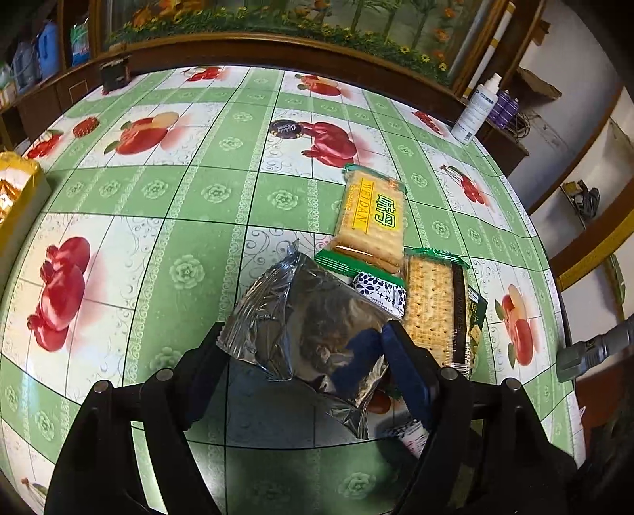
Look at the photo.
is the camera less than 10 cm away from pixel (440, 384)
Write 1 for yes and 0 for no. 1
How do pixel (297, 446) and pixel (288, 157) compare, which is closer to the camera? Pixel (297, 446) is the nearer one.
i need the depth for pixel (142, 371) Depth: 10.0 cm.
Judging by depth only, is pixel (240, 91) nearer to the viewer than pixel (116, 129)? Write 1 for yes and 0 for no. 0
What distance is there between pixel (240, 91) and pixel (288, 157)? Around 17.3 cm, point to point.
Give me the direct distance from pixel (116, 129) to pixel (440, 384). The distance is about 35.7 cm.
Is the separation between pixel (272, 181) and the camera under 8 cm? Write 1 for yes and 0 for no. 0
